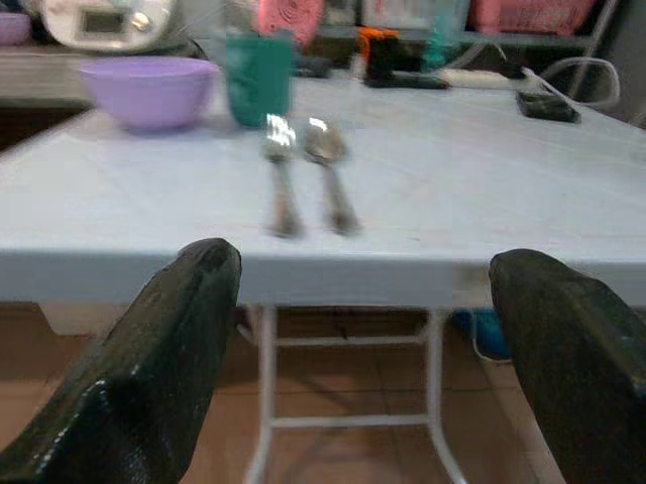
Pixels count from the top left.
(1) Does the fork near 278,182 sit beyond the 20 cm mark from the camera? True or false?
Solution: True.
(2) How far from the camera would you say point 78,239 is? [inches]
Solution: ~9.9 in.
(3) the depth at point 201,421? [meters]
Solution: ~0.077 m.
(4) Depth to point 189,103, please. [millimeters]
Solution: ~416 mm.
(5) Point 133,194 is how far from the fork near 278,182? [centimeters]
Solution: ~11.1 cm.
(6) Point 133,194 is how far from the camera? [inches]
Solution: ~12.2 in.
